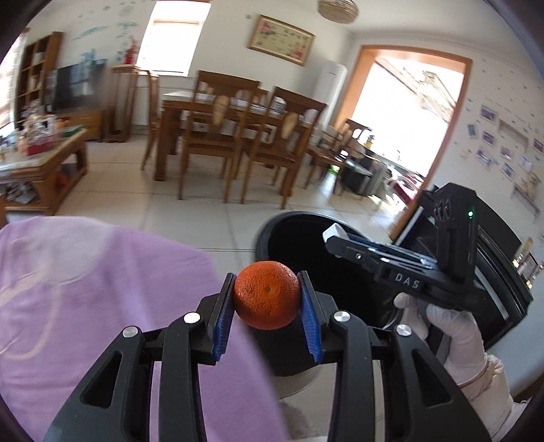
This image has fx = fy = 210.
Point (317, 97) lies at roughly 278.4 cm from the camera.
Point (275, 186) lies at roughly 228.3 cm from the camera.
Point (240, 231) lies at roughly 151.1 cm from the camera.
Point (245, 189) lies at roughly 175.4 cm from the camera.
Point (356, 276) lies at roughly 41.7 cm from the camera.
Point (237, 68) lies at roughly 247.3 cm from the camera.
